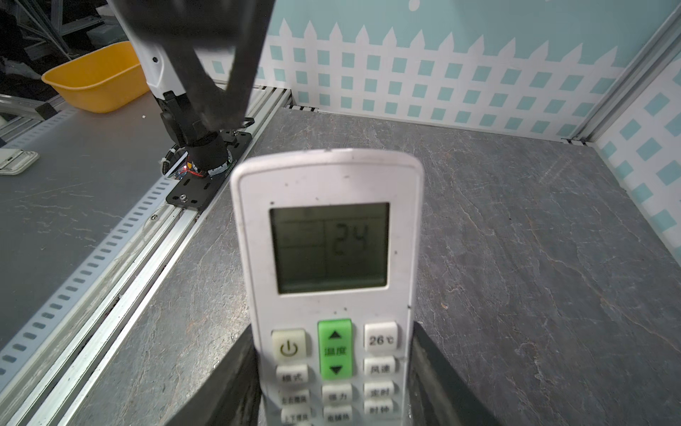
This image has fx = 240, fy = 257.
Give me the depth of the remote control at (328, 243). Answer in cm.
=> 7.1cm, roughly.
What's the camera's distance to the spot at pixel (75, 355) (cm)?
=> Looks like 27.6cm.
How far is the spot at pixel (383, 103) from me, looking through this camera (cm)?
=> Around 62.2cm.
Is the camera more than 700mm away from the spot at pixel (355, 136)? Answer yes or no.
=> No.
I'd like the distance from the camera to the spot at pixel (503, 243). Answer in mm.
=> Estimated at 360mm.
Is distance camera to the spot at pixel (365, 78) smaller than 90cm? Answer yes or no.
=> Yes.
